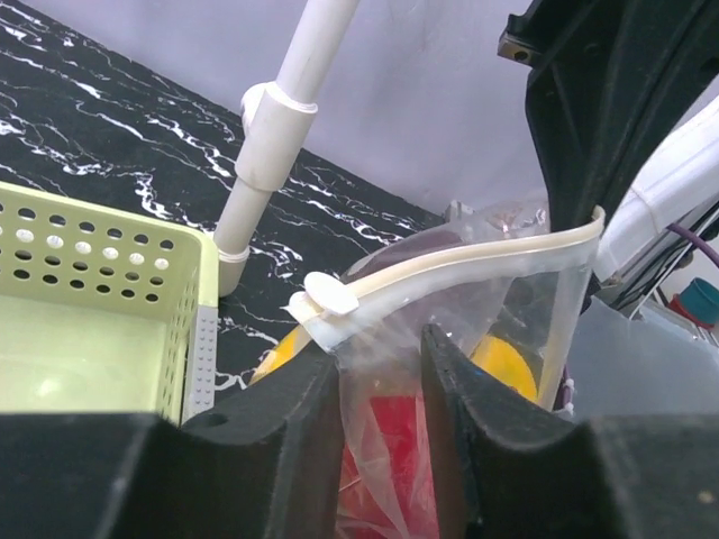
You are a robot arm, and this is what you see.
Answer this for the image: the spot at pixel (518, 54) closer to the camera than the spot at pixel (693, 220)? yes
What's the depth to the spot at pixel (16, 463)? 3.3 centimeters
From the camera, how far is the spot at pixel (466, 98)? 63.3 centimeters
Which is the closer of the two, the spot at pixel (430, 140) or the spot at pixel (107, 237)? the spot at pixel (107, 237)
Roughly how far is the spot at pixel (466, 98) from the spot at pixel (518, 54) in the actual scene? 44.2 centimeters
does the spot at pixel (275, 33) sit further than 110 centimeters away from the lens no
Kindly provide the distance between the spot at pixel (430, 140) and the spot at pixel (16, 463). 68.0 centimeters
